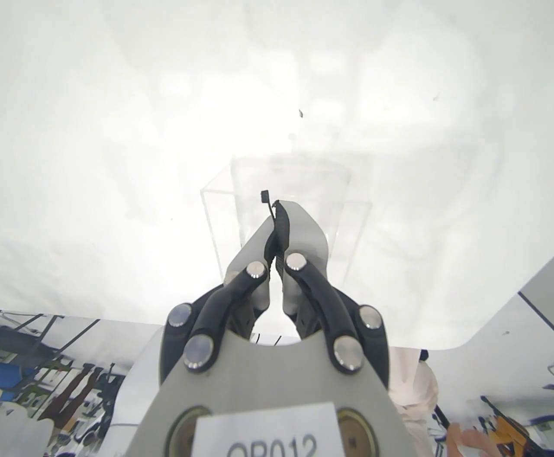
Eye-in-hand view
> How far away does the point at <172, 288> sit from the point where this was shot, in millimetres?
244 mm
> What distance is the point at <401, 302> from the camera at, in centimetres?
20.8 cm
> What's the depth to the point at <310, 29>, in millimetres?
92 mm
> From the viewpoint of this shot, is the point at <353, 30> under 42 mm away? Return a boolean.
false
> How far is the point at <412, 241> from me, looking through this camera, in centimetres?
16.1 cm
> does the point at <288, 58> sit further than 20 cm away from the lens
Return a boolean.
false
